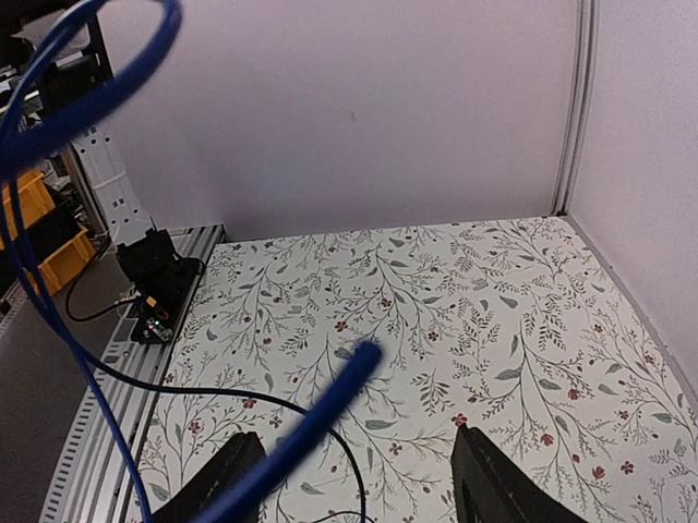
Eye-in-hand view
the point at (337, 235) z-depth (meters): 0.68
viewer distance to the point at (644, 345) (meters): 0.41
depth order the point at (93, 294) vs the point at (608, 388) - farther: point at (93, 294)
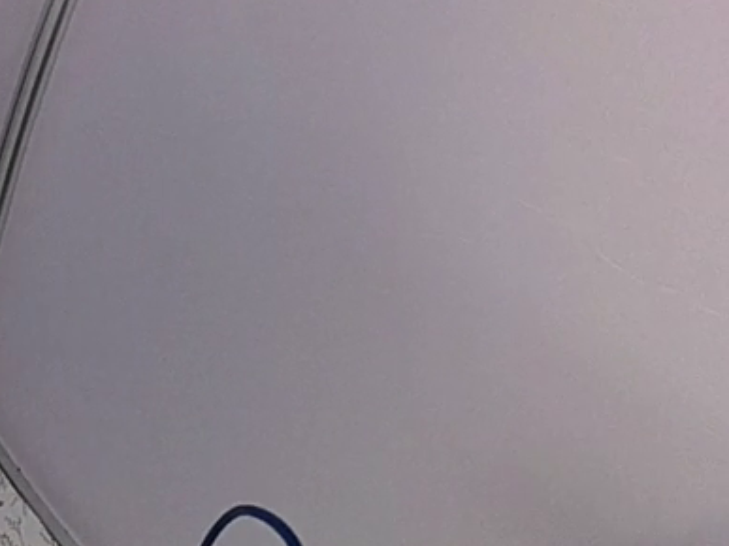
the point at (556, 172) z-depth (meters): 0.44
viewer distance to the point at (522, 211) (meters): 0.46
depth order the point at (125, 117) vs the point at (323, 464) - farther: point at (125, 117)
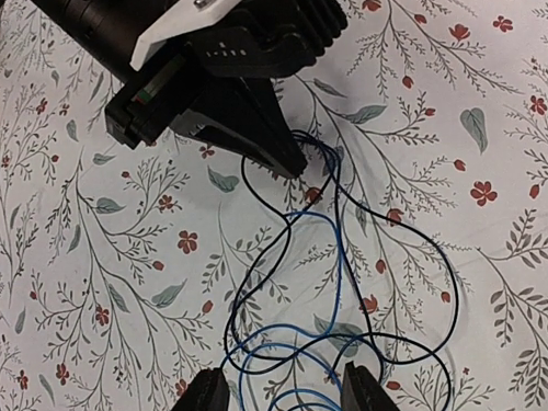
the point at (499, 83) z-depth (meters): 0.22
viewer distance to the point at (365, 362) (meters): 0.21
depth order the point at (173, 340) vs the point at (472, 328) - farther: point at (173, 340)
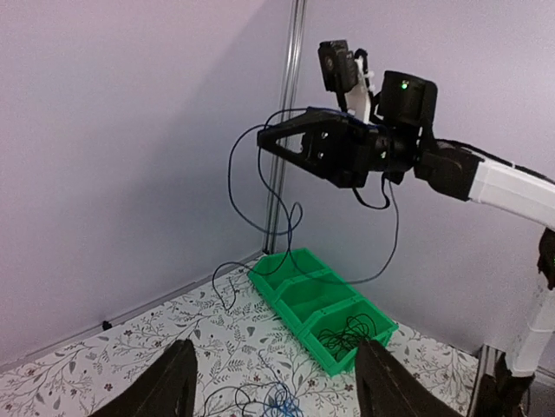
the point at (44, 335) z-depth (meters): 0.45
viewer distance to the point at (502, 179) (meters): 0.28
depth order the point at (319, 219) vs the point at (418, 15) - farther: point at (319, 219)
